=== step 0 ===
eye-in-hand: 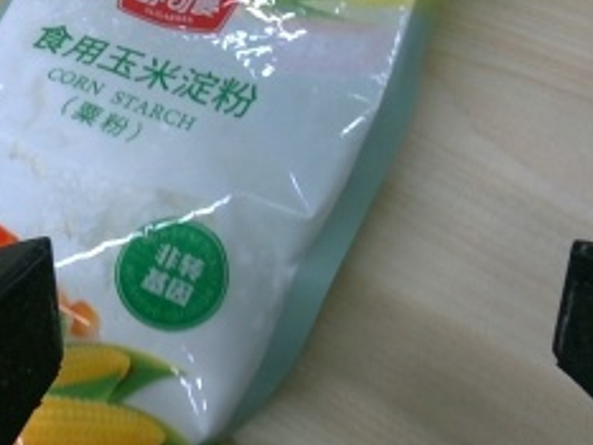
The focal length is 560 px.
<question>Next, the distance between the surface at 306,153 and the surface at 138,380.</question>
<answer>Around 2.6 inches.</answer>
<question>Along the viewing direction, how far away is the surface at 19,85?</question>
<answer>Around 5.9 inches.</answer>
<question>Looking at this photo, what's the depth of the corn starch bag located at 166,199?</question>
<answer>Around 5.2 inches.</answer>
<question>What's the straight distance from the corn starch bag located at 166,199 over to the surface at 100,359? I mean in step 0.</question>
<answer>Around 1.6 inches.</answer>
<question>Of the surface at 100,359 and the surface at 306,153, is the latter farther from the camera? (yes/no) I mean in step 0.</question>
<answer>Yes.</answer>
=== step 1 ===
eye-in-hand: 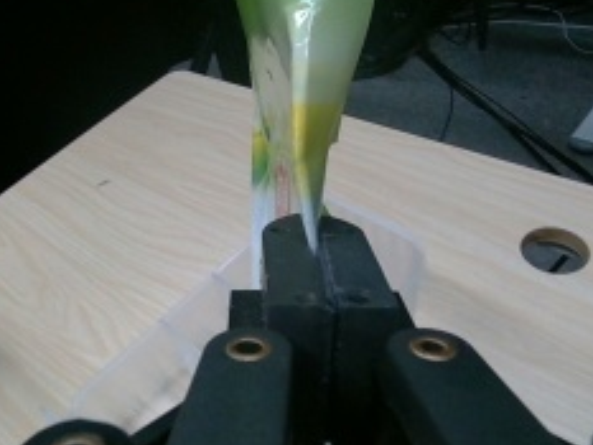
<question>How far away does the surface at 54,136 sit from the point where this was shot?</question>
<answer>Around 39.4 inches.</answer>
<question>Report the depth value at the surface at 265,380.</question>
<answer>Around 2.6 inches.</answer>
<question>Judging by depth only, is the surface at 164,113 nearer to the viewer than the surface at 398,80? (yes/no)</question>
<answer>Yes.</answer>
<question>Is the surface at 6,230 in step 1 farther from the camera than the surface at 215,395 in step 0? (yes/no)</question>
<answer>Yes.</answer>
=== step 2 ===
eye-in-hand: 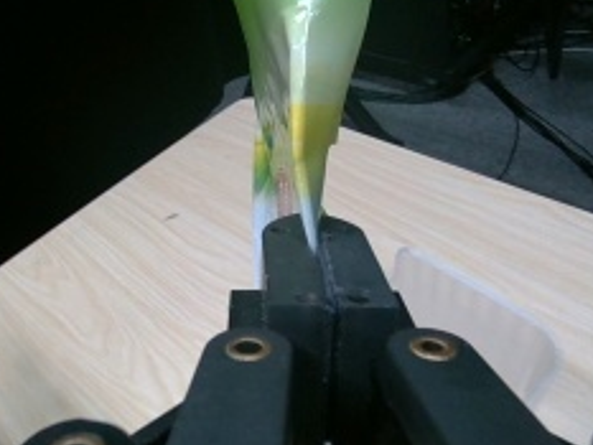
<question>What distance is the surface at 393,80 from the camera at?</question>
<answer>Around 74.5 inches.</answer>
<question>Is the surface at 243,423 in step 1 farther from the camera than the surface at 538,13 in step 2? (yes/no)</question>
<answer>No.</answer>
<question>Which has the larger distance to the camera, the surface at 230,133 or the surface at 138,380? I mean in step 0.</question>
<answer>The surface at 230,133.</answer>
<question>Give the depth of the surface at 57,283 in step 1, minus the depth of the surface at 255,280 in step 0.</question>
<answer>15.2 inches.</answer>
